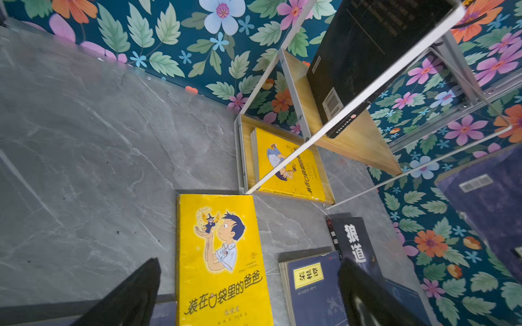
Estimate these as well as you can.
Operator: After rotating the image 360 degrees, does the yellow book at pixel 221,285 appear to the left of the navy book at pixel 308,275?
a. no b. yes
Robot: b
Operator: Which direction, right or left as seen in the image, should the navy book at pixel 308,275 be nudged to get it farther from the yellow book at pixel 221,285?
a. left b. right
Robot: b
